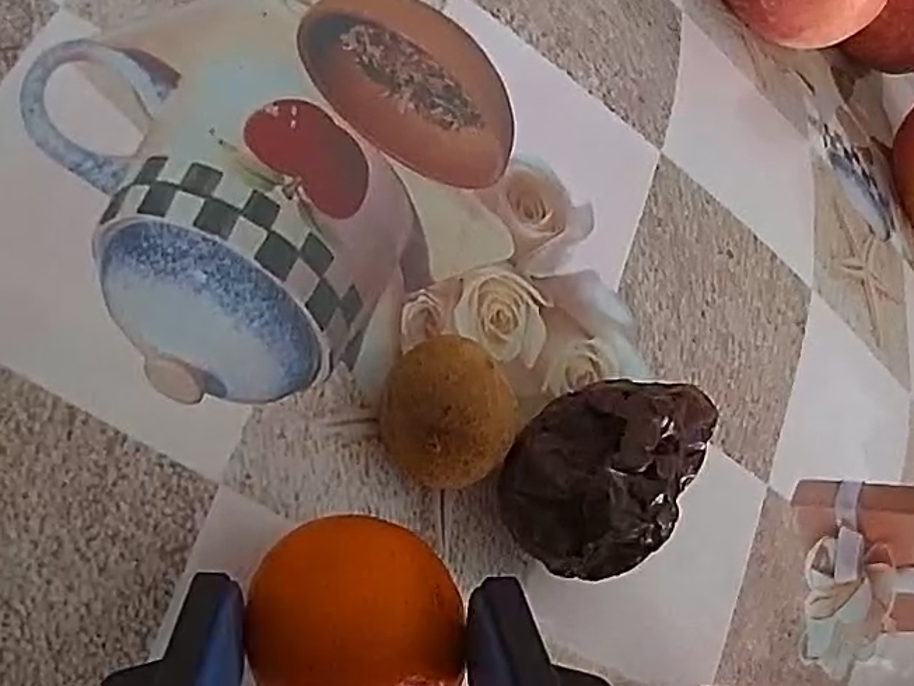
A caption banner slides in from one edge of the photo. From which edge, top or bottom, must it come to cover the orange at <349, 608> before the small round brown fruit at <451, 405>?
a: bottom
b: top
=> a
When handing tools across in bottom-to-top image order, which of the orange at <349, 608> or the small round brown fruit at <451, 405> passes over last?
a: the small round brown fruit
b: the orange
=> a
